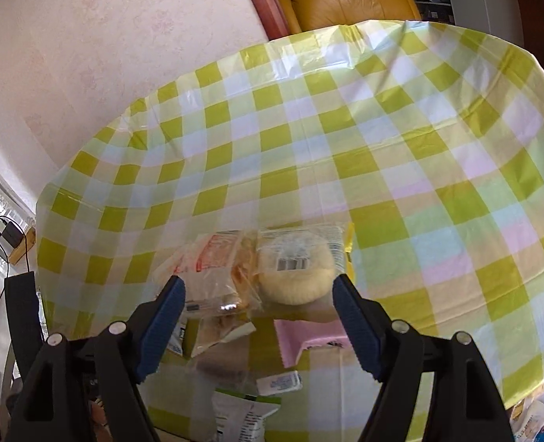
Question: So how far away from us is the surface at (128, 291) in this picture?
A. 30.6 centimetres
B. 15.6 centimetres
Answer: A.

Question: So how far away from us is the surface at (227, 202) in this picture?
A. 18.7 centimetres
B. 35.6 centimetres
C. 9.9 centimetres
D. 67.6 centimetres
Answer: B.

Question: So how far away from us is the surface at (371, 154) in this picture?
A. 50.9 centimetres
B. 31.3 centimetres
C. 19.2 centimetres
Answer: B.

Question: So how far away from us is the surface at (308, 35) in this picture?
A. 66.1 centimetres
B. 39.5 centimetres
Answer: B.

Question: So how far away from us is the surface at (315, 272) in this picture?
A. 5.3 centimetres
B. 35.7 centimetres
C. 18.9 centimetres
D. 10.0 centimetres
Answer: C.

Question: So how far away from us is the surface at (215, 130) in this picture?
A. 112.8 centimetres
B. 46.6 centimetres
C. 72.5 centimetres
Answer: B.

